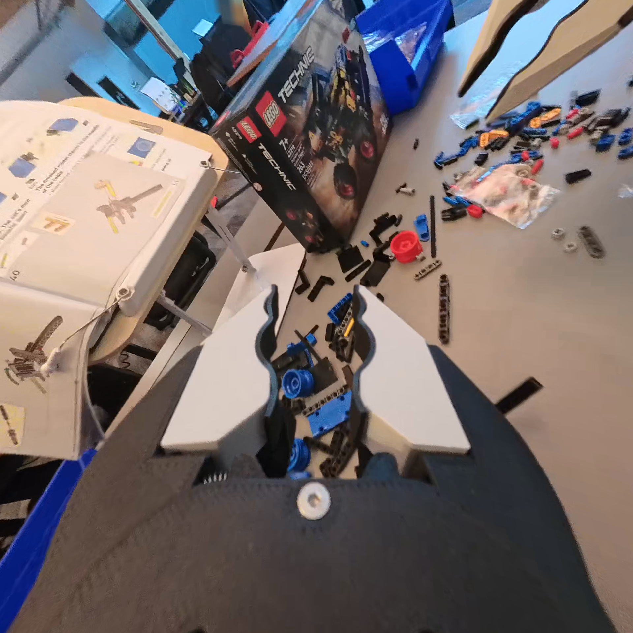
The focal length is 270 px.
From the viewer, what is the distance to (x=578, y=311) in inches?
7.69

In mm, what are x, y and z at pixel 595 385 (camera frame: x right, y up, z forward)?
(181, -45, 172)

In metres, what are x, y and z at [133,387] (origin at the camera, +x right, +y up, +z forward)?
(-1.266, -0.490, 1.839)

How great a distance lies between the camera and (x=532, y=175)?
0.266 metres

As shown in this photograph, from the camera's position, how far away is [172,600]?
0.038m

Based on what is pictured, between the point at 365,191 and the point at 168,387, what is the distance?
402mm

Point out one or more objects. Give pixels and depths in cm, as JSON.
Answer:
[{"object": "box", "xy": [308, 154], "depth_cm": 30.5}, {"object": "blue bin", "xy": [404, 61], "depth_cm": 39.0}, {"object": "blue plate", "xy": [330, 412], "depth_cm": 26.3}, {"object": "blue wheel hub", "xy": [297, 381], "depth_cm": 29.3}, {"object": "instruction booklet", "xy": [85, 205], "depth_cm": 29.5}, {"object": "red wheel hub", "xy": [406, 246], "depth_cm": 29.9}]

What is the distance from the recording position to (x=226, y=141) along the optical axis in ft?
0.931

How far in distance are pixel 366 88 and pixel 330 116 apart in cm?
11.3

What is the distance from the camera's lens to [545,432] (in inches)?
6.91

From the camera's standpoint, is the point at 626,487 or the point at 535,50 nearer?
the point at 626,487

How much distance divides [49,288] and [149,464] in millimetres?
298

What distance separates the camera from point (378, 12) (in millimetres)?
500

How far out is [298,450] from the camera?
0.251 m

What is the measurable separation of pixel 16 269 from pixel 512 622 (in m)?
0.395

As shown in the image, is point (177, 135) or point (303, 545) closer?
point (303, 545)

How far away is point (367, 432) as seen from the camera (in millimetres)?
71

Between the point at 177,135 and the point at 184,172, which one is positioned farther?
the point at 177,135
